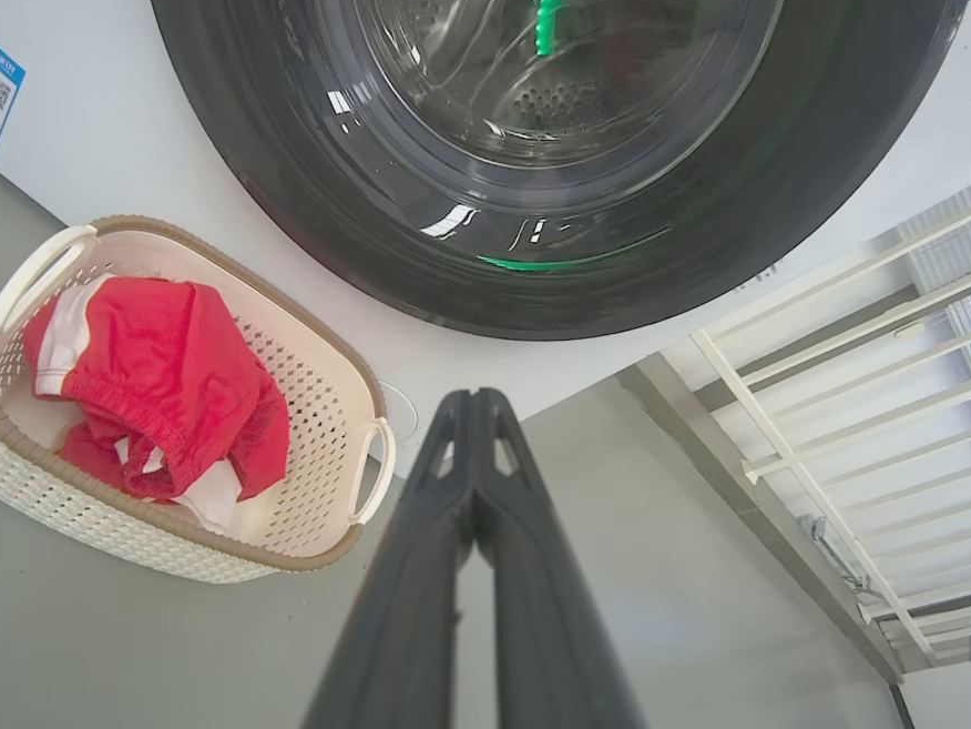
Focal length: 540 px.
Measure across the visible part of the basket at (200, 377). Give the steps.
True span ≈ 23.6 cm
Endpoints: (105, 550), (257, 277)
Span in the image = √((257 − 105)² + (550 − 277)²) = 312 px
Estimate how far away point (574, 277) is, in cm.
40.9
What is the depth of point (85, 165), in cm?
44.8
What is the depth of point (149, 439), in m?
0.351
